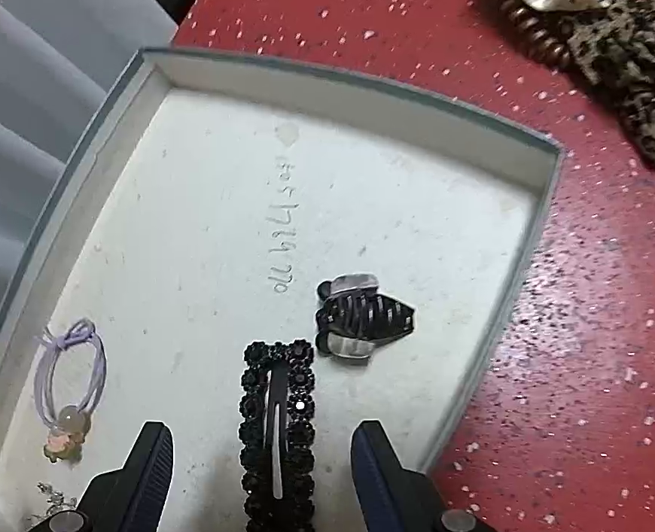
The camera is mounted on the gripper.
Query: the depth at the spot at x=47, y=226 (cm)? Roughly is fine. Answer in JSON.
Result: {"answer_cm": 20}
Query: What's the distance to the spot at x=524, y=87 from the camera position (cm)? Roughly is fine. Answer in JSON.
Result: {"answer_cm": 19}
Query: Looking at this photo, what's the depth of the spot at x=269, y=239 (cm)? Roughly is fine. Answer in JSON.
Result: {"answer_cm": 20}
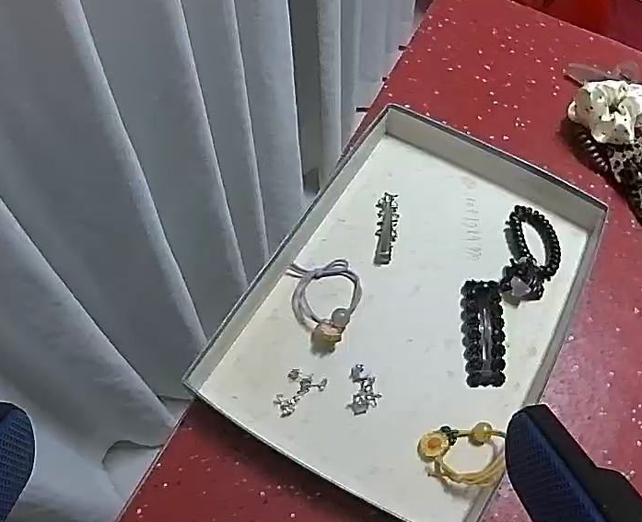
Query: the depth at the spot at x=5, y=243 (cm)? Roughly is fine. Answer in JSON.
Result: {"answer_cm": 38}
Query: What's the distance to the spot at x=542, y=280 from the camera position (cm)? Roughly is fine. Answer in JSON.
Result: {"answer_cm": 41}
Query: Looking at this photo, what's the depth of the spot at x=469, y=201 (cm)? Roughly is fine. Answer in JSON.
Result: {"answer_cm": 46}
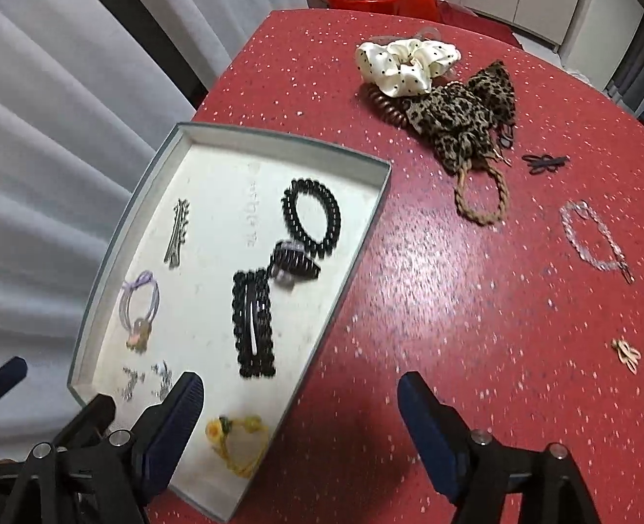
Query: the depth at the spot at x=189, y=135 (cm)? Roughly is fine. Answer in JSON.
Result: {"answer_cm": 26}
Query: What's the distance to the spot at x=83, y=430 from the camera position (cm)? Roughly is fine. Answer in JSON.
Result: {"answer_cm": 9}
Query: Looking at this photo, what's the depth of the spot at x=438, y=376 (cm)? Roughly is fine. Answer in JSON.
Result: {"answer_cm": 19}
